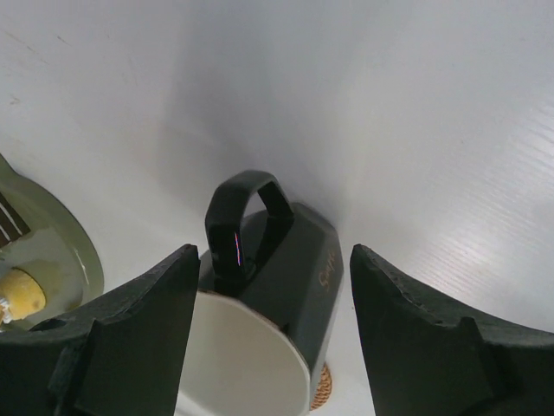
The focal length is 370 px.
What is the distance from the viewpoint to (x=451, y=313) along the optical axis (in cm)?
8.1

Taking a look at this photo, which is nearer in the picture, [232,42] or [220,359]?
[220,359]

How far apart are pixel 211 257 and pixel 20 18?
233 millimetres

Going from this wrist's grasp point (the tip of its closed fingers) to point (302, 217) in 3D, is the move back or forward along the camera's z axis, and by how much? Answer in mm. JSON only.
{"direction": "forward", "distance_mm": 64}

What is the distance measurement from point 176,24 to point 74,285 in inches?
11.04

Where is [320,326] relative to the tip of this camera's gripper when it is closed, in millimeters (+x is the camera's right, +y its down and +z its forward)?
(20, 36, 19)

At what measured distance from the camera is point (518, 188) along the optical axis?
7.70 inches

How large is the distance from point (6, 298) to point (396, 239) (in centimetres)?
39.2

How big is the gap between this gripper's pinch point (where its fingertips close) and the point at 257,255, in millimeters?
23

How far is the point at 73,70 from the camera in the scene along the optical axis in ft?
0.857

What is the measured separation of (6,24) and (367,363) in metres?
0.319

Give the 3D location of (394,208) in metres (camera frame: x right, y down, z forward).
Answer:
(0.071, 0.000, 0.225)

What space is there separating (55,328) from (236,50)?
0.185m

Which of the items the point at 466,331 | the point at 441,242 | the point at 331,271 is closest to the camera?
the point at 466,331

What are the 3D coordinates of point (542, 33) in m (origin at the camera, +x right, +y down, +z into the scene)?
(0.118, -0.078, 0.163)

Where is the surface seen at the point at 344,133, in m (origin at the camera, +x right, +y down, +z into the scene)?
(0.039, -0.043, 0.215)

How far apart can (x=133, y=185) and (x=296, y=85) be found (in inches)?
6.08

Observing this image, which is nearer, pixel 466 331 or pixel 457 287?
pixel 466 331

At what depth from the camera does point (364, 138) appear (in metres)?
0.212

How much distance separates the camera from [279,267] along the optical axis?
0.559 ft

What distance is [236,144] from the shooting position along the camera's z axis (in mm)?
243

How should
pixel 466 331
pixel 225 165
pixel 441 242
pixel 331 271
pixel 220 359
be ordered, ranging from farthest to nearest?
pixel 225 165 → pixel 441 242 → pixel 331 271 → pixel 220 359 → pixel 466 331

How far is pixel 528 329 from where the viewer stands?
0.249 ft

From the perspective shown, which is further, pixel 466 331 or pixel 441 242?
pixel 441 242

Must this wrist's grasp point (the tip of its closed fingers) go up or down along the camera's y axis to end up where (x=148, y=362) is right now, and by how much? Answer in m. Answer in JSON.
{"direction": "down", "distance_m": 0.020}

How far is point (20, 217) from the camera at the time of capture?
35.4 cm

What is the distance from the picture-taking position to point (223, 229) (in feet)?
0.474
